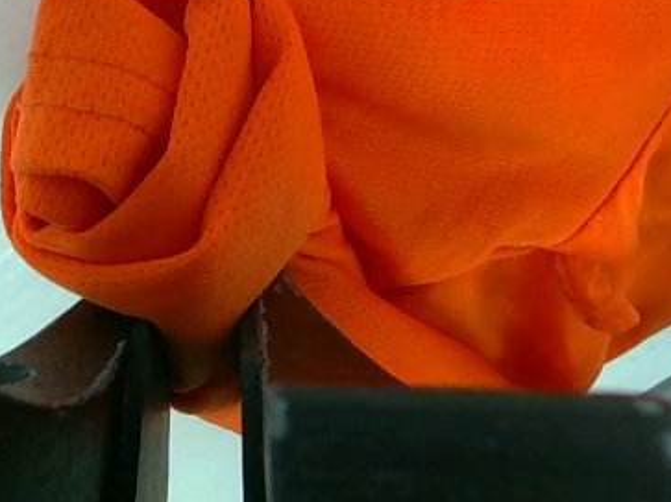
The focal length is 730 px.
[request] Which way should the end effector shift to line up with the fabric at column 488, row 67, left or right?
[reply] right
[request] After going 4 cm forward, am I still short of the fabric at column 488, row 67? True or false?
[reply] false
